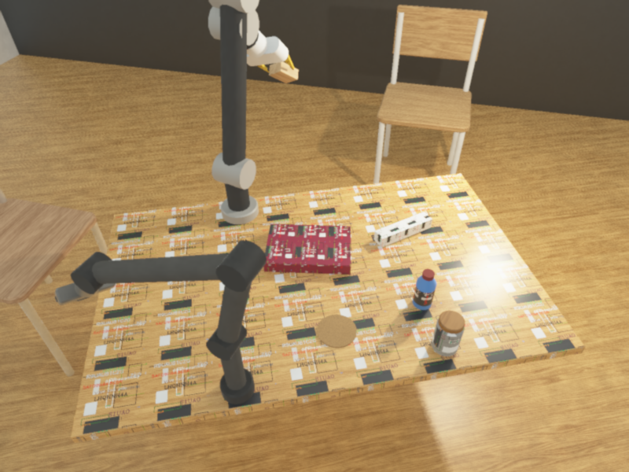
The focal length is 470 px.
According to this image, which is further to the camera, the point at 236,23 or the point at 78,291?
the point at 236,23

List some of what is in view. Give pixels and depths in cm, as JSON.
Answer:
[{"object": "coaster", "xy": [336, 331], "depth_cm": 118.2}, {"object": "box", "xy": [402, 229], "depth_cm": 141.5}, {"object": "jar", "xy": [448, 333], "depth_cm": 107.4}, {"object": "book", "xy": [308, 248], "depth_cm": 135.7}]

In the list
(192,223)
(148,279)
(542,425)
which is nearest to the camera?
(148,279)

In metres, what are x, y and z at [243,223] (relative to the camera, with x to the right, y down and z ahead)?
(-0.223, -0.041, 1.485)

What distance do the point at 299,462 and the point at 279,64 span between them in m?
1.269

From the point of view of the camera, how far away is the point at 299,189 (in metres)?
2.625

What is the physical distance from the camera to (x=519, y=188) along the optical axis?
8.583 feet

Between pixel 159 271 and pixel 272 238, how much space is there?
59.6 centimetres

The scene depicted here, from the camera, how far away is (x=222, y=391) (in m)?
1.034

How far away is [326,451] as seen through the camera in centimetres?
156.4

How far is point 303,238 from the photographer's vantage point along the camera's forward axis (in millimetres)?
1389

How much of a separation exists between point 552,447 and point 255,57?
155.4 centimetres

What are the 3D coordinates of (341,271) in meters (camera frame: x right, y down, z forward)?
(0.076, 0.098, 1.322)

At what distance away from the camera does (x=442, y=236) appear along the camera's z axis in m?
1.444

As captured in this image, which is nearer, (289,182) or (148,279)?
(148,279)

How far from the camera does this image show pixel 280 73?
1480 millimetres

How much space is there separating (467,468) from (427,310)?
2.141ft

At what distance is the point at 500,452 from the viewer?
1557mm
